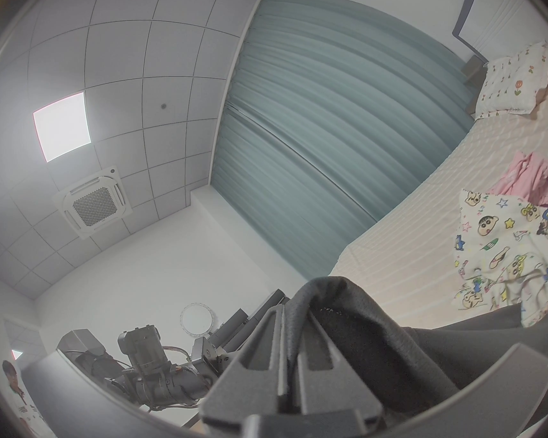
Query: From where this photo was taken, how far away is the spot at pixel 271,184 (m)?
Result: 2.284 meters
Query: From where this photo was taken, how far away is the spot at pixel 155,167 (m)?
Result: 2.063 meters
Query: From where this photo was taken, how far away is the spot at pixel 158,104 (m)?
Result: 1.469 meters
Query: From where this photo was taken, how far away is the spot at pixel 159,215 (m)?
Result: 2.760 meters
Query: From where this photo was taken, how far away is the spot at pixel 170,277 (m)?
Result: 2.335 meters
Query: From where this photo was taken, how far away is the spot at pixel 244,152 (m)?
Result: 2.329 meters
